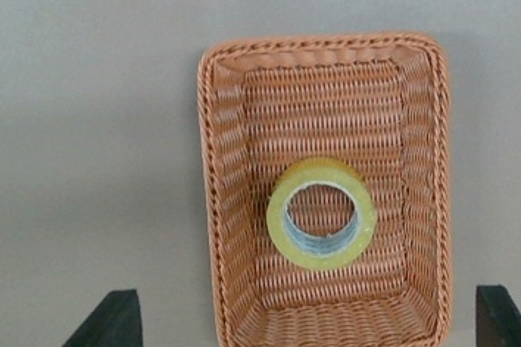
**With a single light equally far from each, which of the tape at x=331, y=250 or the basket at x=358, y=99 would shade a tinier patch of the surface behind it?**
The tape

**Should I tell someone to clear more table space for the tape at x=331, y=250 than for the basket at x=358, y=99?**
No

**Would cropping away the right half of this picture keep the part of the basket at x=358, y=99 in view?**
No

